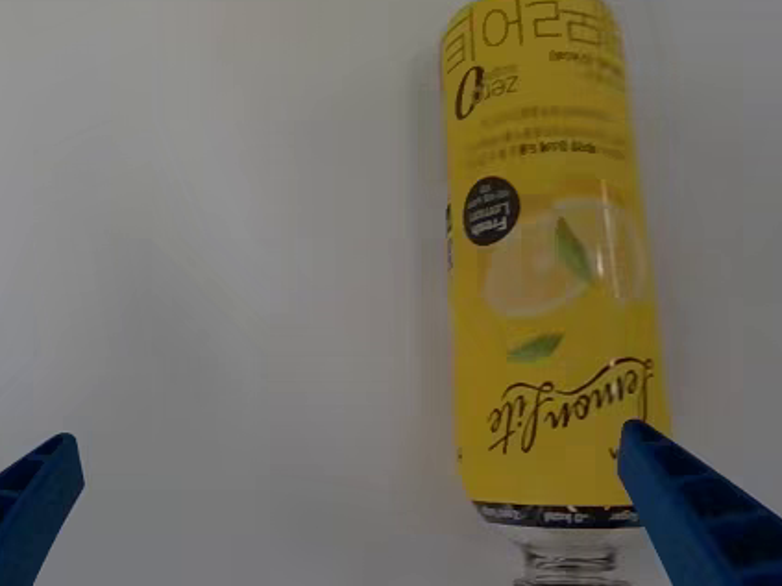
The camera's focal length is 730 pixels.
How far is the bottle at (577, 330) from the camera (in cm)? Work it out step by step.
Physical size ≈ 5.9 cm
Edge pixels: (451, 337), (656, 327)
Apparent size = √((656 - 451)² + (337 - 327)²) = 205 px
Distance = focal length × physical size / apparent size = 730 × 5.9 / 205 = 21.0 cm
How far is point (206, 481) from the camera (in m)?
0.256
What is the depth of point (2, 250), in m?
0.298
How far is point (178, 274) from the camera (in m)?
0.284
